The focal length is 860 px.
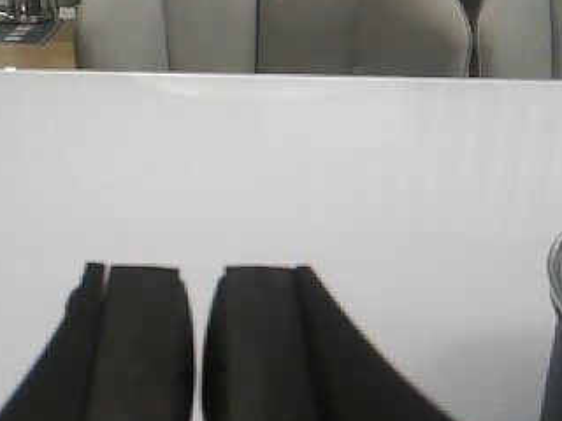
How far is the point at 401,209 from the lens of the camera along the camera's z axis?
0.603m

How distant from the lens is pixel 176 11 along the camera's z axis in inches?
42.99

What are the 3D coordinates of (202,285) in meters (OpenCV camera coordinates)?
(-0.045, 0.043, 0.501)

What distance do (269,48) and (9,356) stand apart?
2.568 feet

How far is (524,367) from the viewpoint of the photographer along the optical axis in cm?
44.6

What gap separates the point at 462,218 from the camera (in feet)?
1.948

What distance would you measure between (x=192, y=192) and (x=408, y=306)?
189mm

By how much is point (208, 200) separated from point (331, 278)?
125 mm

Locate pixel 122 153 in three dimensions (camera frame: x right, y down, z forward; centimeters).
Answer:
(-12.4, -4.4, 66.6)

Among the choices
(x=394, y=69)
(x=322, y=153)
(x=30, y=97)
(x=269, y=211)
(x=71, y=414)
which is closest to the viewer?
(x=71, y=414)

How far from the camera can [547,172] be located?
671 mm

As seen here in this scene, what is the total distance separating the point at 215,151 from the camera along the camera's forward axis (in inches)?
26.75

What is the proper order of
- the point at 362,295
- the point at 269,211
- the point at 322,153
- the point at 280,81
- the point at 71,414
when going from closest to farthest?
1. the point at 71,414
2. the point at 362,295
3. the point at 269,211
4. the point at 322,153
5. the point at 280,81

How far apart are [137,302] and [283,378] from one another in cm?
1.9

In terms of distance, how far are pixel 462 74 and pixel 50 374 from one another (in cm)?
101.6

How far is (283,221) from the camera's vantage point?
575 millimetres

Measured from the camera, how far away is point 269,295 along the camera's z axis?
106mm

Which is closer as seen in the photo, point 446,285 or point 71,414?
point 71,414

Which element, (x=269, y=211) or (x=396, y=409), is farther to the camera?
(x=269, y=211)

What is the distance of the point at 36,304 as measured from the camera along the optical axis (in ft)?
1.547

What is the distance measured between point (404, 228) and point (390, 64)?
0.552 m

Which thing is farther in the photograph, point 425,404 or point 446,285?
point 446,285

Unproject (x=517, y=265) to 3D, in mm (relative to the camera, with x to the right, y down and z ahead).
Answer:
(140, 32, 541)
